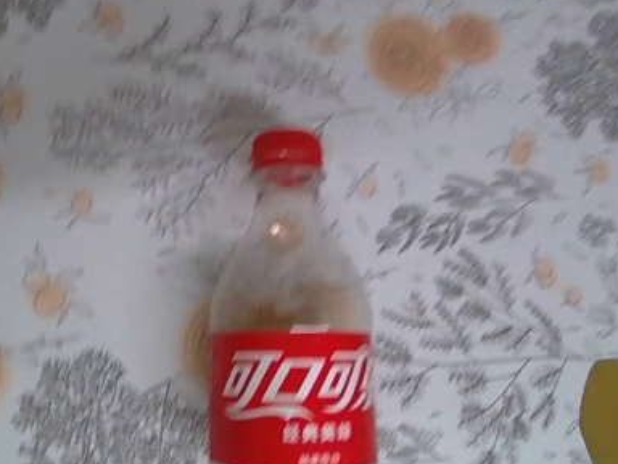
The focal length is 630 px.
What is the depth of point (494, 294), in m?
0.301
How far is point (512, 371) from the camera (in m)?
0.292
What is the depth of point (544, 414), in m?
0.288
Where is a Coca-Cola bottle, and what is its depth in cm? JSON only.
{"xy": [292, 435], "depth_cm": 20.5}
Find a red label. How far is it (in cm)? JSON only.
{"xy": [292, 393], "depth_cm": 20.8}
